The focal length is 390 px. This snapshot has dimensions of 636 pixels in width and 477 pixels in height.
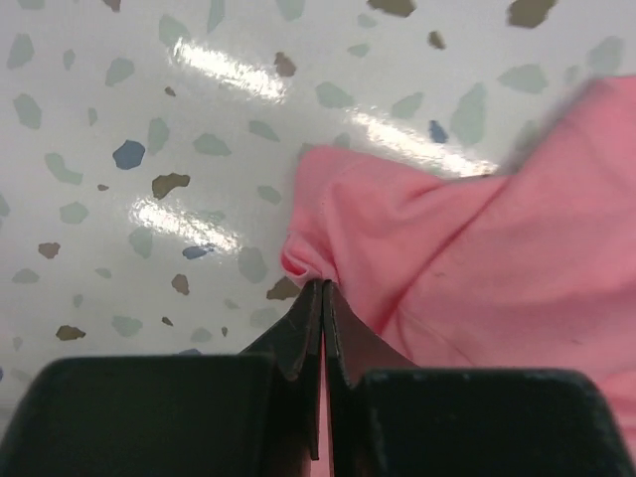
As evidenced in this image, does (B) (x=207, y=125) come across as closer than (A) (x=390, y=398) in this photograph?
No

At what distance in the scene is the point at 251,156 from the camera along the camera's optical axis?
0.178 metres

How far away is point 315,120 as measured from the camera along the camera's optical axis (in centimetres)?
17.4

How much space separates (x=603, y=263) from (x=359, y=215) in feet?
0.351

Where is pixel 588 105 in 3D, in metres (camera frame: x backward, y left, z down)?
(-0.160, -0.109, -0.057)

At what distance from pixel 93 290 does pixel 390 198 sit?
153mm

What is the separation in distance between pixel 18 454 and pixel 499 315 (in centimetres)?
17.5

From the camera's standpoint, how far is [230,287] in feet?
0.632

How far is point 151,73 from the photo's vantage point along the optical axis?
0.171m

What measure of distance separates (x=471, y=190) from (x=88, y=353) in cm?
20.7

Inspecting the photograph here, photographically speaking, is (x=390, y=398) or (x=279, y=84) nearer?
(x=390, y=398)

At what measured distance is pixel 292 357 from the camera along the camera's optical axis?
0.078m

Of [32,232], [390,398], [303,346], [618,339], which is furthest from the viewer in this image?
[32,232]

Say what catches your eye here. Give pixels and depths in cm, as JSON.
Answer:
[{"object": "shirt", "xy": [477, 258], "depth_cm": 17.4}]

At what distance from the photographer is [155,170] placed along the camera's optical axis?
18.0 cm

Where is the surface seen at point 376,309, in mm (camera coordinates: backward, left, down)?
(-182, -23, 30)

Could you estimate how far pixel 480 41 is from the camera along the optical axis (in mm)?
165

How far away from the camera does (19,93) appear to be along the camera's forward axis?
6.84 inches
